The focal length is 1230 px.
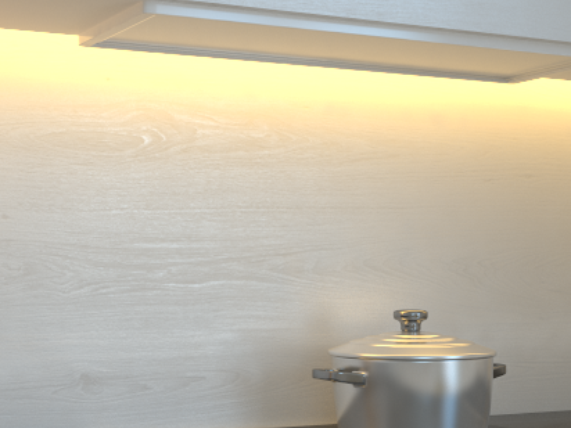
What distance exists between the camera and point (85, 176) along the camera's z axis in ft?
6.16

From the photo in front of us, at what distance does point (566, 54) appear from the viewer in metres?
1.87

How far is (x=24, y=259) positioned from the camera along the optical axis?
1826 mm

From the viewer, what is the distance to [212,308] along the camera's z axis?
1973 mm

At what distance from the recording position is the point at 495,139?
226cm

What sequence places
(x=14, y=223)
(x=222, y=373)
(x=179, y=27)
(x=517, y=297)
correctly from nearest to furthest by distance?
(x=179, y=27) → (x=14, y=223) → (x=222, y=373) → (x=517, y=297)

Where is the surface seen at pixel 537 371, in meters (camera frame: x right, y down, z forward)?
(0.46, 0.29, 2.29)

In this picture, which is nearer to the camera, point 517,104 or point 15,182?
point 15,182

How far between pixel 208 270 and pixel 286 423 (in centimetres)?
29

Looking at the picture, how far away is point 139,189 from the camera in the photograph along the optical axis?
1922 millimetres

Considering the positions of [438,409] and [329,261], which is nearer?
[438,409]

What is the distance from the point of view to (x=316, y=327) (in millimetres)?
2065

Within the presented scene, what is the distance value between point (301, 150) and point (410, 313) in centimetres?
34

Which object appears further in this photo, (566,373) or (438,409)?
(566,373)

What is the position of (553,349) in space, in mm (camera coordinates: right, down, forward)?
(498, 252, 2306)

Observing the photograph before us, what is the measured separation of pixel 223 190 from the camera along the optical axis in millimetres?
1992

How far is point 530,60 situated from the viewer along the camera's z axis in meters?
1.95

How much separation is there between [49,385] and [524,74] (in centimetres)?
94

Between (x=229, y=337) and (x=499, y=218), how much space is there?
588 mm

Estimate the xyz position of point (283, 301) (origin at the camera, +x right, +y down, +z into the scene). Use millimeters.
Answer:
(-4, 145, 2036)

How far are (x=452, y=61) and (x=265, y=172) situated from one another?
0.35 m

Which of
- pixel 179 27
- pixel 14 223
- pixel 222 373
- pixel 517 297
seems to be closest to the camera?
pixel 179 27

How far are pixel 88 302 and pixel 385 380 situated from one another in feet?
1.53
